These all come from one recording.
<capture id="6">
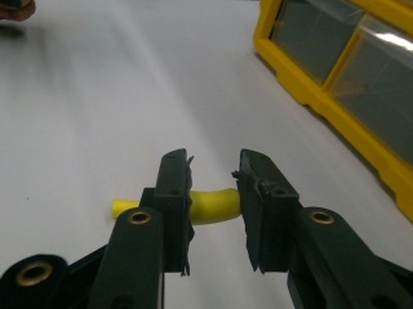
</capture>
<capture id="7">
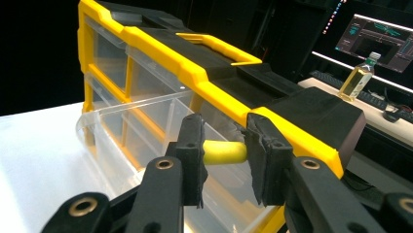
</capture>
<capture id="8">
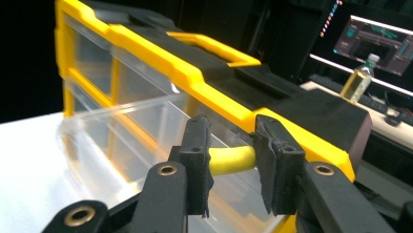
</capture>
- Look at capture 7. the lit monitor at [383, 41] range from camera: 117 cm
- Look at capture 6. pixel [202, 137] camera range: 26 cm
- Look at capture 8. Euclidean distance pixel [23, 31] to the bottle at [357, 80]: 148 cm
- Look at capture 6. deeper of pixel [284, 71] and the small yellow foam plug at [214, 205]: pixel [284, 71]
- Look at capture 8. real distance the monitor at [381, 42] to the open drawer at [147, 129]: 148 cm
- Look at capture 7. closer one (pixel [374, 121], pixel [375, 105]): pixel [374, 121]
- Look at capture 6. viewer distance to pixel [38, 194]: 19 cm
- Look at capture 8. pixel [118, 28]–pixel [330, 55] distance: 143 cm
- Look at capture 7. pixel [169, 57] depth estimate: 21 cm
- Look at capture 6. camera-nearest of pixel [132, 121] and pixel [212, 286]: pixel [212, 286]
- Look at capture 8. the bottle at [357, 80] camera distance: 110 cm
